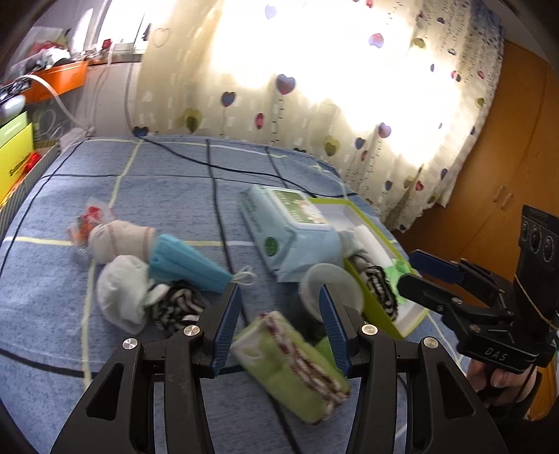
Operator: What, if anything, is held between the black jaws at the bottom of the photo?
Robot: Nothing
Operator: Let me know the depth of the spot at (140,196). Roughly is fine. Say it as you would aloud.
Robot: twenty-eight centimetres
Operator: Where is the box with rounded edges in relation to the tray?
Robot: The box is next to the tray, on its left.
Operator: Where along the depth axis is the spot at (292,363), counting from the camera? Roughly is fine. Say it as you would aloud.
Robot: fifteen centimetres
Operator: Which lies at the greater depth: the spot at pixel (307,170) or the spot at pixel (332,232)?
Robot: the spot at pixel (307,170)
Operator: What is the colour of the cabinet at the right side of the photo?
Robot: Brown
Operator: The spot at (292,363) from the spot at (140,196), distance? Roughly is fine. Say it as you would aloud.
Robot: thirty centimetres
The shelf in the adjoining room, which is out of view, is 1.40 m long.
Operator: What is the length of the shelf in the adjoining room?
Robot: 1.40 m
